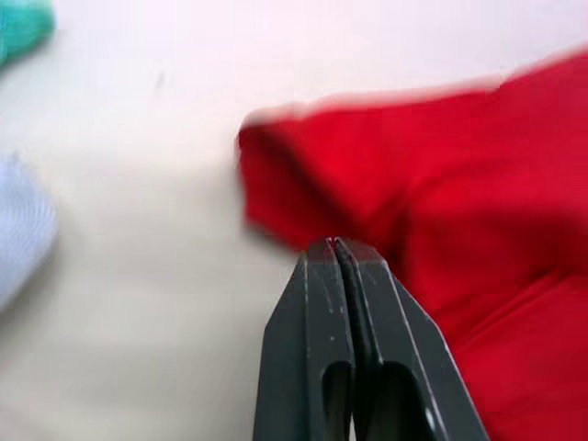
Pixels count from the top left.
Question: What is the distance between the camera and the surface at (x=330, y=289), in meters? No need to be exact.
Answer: 0.07

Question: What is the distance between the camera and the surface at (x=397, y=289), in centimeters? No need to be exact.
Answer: 7

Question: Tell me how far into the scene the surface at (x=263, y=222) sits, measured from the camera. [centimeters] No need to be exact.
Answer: 12

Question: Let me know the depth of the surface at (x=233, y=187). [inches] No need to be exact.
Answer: 5

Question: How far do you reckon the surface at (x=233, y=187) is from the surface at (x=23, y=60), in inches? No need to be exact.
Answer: 5

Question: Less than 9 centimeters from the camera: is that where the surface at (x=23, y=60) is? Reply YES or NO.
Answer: NO

